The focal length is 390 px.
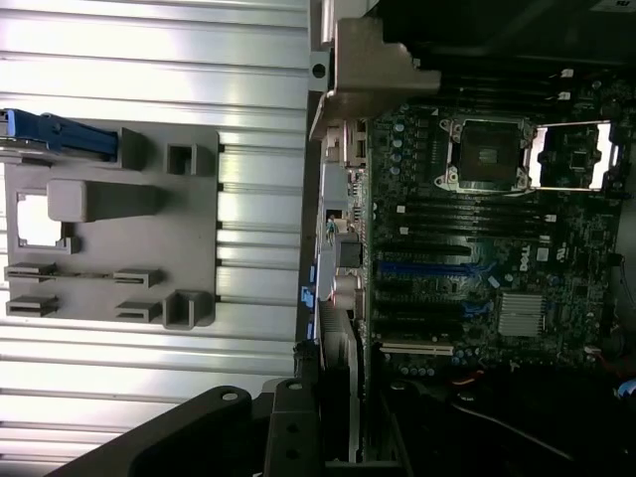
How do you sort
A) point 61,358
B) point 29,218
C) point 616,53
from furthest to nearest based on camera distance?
point 61,358 → point 29,218 → point 616,53

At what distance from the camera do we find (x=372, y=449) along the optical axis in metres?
0.119

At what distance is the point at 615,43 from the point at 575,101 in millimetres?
60

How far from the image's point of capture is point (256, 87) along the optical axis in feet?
1.290

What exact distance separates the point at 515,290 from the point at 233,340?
0.303 metres

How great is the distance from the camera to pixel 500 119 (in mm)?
379

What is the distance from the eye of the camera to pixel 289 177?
1.325 ft

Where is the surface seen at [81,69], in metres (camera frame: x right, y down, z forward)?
(-0.239, -0.177, 0.393)

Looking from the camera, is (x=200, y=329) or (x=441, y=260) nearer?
(x=441, y=260)

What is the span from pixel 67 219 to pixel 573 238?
1.484 feet

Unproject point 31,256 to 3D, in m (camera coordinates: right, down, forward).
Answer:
(-0.299, 0.014, 0.405)

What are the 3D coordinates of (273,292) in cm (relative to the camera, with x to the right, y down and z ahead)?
(-4.6, 5.3, 42.0)

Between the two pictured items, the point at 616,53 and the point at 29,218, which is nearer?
the point at 616,53

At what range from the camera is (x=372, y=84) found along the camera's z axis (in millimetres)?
95

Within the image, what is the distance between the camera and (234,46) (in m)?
0.389

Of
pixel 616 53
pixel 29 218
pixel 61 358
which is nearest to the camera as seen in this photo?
pixel 616 53

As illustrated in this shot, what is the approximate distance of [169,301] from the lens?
0.381 m

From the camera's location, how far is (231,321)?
42.4cm

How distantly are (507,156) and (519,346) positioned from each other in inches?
7.78

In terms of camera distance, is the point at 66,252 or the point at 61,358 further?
the point at 61,358

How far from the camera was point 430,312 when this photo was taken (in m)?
0.404

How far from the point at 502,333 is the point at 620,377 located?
0.439 ft

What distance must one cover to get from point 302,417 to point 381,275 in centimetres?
31.6
